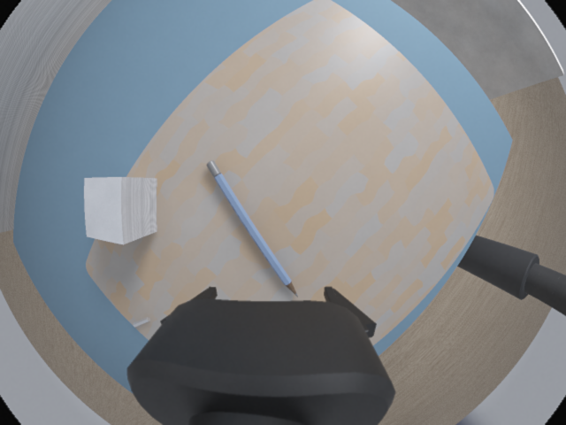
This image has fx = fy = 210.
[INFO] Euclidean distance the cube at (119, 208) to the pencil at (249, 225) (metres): 0.11
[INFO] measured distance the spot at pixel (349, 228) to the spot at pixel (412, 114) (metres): 0.13
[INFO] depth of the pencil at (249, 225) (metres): 0.17
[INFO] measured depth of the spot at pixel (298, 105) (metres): 0.16
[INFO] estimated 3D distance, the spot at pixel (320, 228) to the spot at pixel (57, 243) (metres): 0.38
